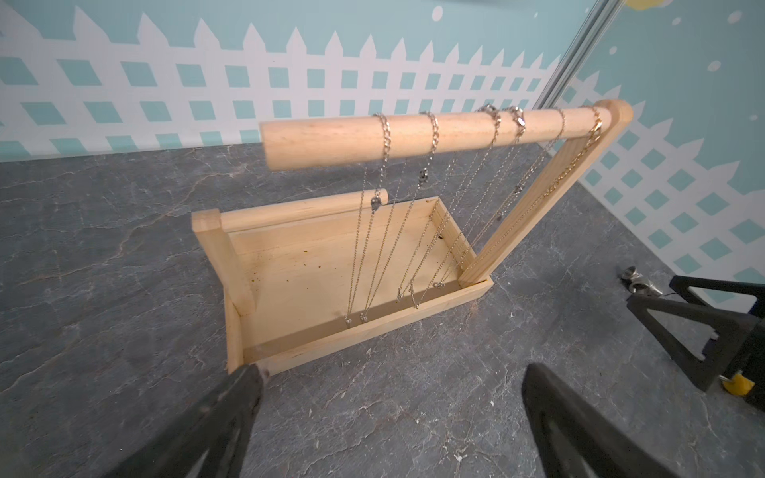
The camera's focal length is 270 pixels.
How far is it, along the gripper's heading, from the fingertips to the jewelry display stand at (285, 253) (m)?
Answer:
0.236 m.
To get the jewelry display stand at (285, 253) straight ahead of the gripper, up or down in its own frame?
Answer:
Down.
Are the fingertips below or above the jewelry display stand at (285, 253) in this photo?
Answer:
Below.
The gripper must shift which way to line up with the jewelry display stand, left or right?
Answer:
Left.
